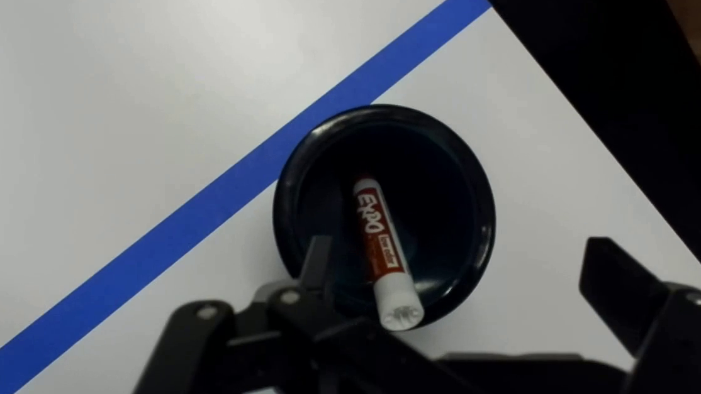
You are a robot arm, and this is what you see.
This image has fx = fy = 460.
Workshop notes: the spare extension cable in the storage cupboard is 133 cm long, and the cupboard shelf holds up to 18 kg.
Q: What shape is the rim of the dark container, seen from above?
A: Round, like a circle
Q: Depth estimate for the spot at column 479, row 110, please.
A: Around 0.323m.
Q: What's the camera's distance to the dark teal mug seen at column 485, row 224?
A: Around 0.215m.
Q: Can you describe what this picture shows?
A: A robot gripper is above a dark round container with an Expo marker in it, on a white surface crossed by a blue stripe.
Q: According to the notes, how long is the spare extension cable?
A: 133 cm
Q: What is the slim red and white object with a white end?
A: It is an Expo marker.
